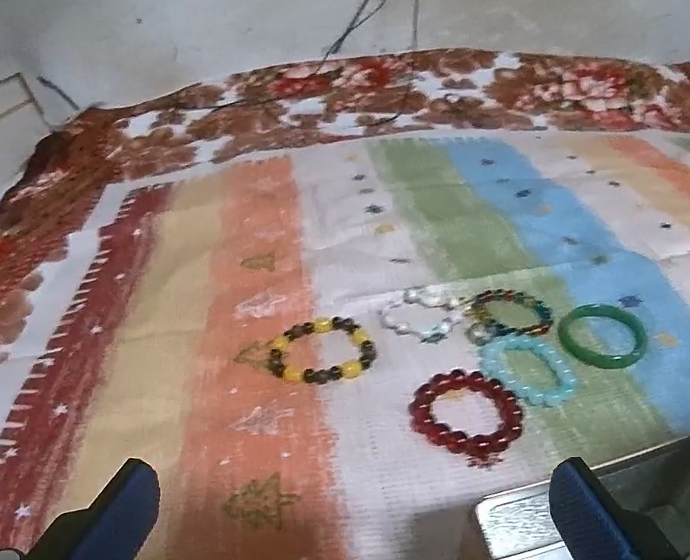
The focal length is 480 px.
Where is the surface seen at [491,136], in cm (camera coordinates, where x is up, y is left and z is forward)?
(24.8, -24.6, 76.8)

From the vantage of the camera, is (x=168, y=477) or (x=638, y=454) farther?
(x=168, y=477)

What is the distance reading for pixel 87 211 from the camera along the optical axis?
26.00 inches

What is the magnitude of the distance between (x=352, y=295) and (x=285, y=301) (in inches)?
2.32

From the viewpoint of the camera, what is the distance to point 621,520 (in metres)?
0.073

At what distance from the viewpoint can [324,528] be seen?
229 mm

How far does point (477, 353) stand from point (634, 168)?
0.518 m

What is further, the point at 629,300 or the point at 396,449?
the point at 629,300

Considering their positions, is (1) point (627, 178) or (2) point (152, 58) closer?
(1) point (627, 178)

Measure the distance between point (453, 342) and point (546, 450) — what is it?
0.386 feet

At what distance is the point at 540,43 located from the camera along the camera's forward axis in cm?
106.7

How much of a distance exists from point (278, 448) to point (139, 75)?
1.117m

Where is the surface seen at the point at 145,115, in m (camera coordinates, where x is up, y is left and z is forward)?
(0.371, 0.436, 0.953)

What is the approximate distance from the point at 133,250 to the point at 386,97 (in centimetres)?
63.3

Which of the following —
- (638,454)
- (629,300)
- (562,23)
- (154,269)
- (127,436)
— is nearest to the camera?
(638,454)

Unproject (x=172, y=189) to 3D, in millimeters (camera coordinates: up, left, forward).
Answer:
(143, 263, 694)

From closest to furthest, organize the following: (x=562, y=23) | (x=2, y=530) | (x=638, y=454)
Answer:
(x=638, y=454) < (x=2, y=530) < (x=562, y=23)

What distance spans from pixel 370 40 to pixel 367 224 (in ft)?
2.478

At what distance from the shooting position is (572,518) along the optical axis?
0.292 feet

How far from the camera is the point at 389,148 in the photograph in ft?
2.394

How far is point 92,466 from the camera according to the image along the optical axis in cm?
27.3

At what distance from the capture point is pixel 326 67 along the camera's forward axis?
1.064m

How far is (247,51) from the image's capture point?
3.506ft
